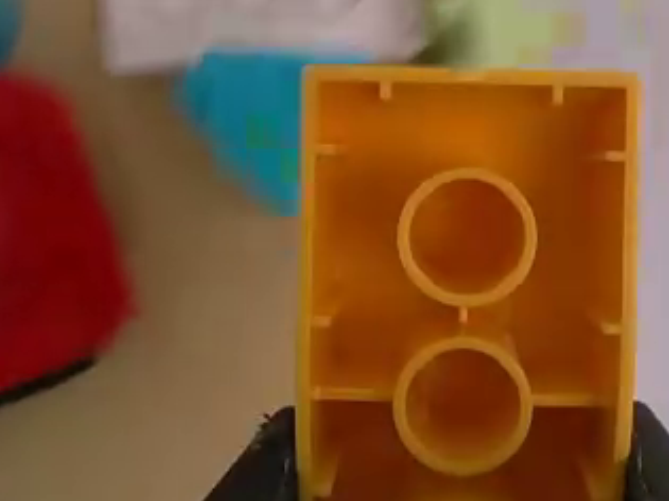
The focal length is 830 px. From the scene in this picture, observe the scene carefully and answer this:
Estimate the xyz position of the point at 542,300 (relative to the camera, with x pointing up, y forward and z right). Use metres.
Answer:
(-0.005, 0.088, 0.022)

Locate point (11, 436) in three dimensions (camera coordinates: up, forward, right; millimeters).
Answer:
(-37, 184, -66)

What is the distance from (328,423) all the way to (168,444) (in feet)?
0.345

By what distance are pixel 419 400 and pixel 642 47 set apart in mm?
143

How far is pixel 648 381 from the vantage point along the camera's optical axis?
0.651ft

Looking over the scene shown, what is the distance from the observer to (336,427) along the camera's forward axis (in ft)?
0.295

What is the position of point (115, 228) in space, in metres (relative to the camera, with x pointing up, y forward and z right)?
(0.005, 0.184, -0.046)

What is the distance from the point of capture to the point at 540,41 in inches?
6.40

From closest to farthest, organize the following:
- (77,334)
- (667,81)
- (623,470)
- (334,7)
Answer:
(623,470) < (77,334) < (334,7) < (667,81)

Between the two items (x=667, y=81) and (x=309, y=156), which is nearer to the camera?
(x=309, y=156)

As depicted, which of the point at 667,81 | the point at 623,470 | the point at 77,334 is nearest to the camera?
the point at 623,470

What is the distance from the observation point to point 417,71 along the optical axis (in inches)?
3.21

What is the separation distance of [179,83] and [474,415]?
120 millimetres

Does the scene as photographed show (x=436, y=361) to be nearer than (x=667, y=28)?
Yes

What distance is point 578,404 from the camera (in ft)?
0.276

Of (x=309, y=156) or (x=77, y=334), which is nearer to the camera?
(x=309, y=156)

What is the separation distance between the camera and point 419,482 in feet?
0.293

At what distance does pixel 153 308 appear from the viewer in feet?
0.609

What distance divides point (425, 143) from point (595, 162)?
18mm

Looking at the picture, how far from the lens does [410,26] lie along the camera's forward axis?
0.178 meters

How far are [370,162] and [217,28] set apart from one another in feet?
0.326

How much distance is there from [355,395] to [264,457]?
0.011 meters

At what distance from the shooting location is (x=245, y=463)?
8.2 centimetres
